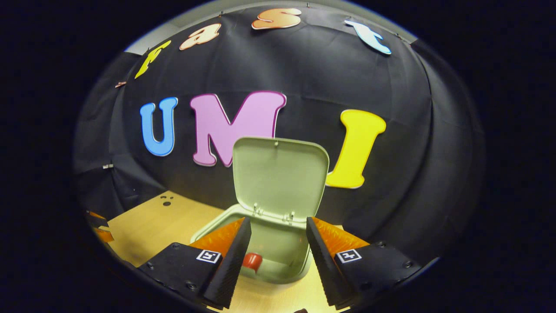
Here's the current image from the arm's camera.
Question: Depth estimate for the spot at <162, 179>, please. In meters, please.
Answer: 0.616 m

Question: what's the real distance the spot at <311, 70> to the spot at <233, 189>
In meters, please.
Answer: 0.571 m

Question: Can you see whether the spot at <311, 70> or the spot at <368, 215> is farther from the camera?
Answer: The spot at <368, 215>

